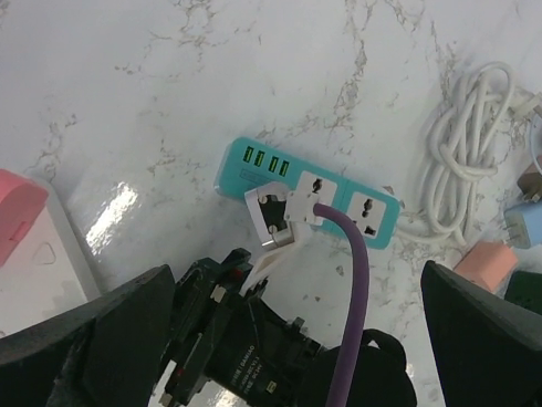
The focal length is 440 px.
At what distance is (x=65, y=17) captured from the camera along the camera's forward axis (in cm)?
35.5

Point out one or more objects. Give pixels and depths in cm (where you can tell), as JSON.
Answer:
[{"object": "teal power strip", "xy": [316, 192]}, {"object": "white adapter", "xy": [278, 210], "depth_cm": 26.9}, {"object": "coiled white cable", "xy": [460, 159]}]

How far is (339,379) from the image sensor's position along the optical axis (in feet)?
0.62

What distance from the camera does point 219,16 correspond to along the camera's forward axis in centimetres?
38.2

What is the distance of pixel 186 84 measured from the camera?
1.226 feet

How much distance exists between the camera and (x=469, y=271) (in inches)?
15.95

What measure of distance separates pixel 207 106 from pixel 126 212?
0.365ft

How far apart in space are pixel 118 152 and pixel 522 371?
0.34 meters

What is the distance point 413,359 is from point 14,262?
1.158 feet

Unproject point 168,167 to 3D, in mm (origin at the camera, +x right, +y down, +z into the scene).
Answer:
(-84, -30, 368)

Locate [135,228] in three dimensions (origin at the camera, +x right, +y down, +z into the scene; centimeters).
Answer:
(-11.0, 2.1, 36.1)

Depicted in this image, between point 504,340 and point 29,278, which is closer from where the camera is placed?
point 504,340

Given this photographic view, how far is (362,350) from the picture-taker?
0.20 metres

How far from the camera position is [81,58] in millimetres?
356

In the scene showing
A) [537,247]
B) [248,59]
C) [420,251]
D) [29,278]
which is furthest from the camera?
[537,247]

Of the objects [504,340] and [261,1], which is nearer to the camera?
[504,340]

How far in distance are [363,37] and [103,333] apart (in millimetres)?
387

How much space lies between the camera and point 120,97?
36.2cm
